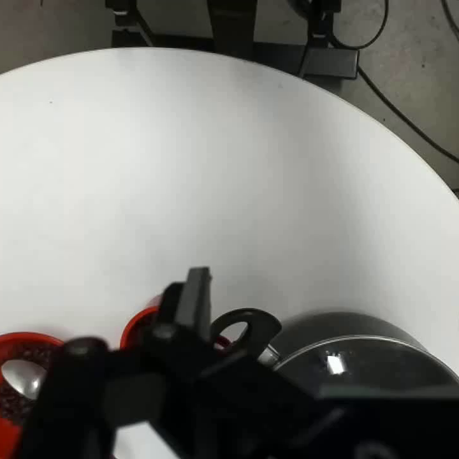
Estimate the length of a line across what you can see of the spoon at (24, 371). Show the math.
Physical span ≈ 3.6 cm
Edges: (15, 390), (29, 361)
Apparent span = sqrt((29 - 15)^2 + (390 - 361)^2) = 32 px
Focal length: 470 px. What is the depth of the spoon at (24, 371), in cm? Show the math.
Distance = focal length * physical span / apparent span = 470 * 3.6 / 32 = 52.9 cm
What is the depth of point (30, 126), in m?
0.52
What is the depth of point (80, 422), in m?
0.09
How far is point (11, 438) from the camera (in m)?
0.54
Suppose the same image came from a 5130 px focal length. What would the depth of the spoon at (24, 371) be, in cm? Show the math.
Distance = focal length * physical span / apparent span = 5130 * 3.6 / 32 = 577.1 cm
